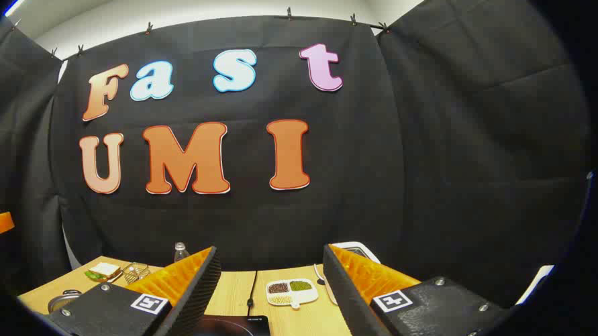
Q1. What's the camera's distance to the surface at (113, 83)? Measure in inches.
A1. That's 26.3 inches.

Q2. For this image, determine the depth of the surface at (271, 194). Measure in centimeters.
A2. 83.7 centimeters.

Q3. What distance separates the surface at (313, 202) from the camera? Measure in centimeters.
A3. About 87.4 centimeters from the camera.

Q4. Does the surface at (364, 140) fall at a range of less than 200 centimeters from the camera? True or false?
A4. true

